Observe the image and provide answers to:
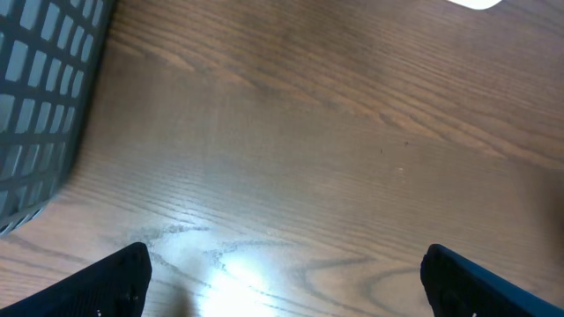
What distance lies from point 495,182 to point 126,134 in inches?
19.97

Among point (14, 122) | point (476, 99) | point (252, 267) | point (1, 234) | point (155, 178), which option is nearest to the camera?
point (14, 122)

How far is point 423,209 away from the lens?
401 millimetres

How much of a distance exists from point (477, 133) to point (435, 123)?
6.8 cm

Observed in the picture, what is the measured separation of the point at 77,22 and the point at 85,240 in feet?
0.796

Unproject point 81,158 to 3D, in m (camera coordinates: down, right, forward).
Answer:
(0.000, -0.237, 0.332)

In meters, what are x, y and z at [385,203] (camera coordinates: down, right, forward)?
(0.061, 0.139, 0.392)

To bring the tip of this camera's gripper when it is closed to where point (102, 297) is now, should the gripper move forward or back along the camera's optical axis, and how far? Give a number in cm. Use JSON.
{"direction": "back", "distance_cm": 2.0}

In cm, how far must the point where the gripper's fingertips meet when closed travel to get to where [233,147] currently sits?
27.4

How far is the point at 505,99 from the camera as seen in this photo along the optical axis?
0.409 meters

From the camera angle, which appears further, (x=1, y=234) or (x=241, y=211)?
(x=241, y=211)

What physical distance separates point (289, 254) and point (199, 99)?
22.7cm

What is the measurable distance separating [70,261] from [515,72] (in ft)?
2.109

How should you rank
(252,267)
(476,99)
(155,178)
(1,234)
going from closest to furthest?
(1,234) < (155,178) < (252,267) < (476,99)

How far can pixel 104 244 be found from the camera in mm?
342

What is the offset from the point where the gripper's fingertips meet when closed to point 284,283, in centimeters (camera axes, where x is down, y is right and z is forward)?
(13.2, 0.2, 28.3)

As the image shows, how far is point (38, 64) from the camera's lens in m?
0.211

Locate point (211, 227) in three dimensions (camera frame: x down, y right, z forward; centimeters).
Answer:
(8.6, -9.1, 36.0)

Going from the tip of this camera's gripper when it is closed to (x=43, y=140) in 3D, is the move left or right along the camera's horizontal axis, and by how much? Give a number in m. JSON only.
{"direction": "left", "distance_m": 0.208}

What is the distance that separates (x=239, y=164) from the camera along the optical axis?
360 millimetres

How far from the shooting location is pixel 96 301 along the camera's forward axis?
0.239 feet

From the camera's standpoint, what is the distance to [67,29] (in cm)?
23.4

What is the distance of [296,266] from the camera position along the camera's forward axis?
14.92 inches

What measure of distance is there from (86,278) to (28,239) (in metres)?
0.365

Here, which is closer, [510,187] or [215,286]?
[215,286]

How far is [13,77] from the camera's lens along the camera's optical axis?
7.47 inches

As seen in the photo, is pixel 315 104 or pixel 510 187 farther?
pixel 510 187
